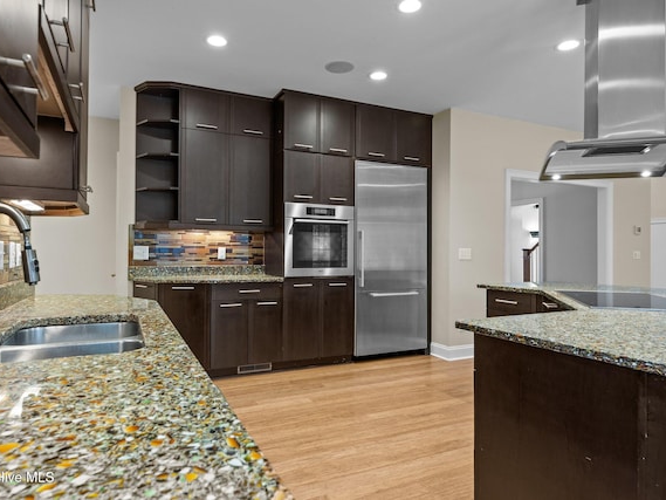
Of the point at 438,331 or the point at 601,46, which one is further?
the point at 438,331

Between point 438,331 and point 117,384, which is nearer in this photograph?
point 117,384

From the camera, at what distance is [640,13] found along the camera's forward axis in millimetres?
2431

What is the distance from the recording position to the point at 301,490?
2.01 m

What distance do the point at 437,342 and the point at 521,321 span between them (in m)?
3.08

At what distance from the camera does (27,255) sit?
127 cm

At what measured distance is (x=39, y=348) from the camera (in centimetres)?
136

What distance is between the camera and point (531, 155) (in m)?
5.09

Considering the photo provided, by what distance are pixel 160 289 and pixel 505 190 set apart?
3.74 m

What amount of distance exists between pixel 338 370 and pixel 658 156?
9.46ft

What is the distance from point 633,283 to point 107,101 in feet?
21.6

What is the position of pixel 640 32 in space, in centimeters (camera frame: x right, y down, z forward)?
(170, -120, 246)

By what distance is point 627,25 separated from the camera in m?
2.47

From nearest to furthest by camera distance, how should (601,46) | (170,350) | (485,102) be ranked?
(170,350) < (601,46) < (485,102)

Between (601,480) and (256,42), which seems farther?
(256,42)

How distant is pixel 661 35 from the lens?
245cm

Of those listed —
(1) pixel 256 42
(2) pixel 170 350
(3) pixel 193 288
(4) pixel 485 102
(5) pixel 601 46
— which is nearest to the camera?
(2) pixel 170 350

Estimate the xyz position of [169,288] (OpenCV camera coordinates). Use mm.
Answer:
(-1388, 327, 3653)

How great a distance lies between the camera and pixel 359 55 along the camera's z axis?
338cm

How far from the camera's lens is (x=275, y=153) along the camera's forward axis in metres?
4.24

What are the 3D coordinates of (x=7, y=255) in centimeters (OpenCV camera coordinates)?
(-144, 3, 189)

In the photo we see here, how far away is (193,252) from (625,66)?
11.9 ft

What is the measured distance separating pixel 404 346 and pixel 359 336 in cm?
55
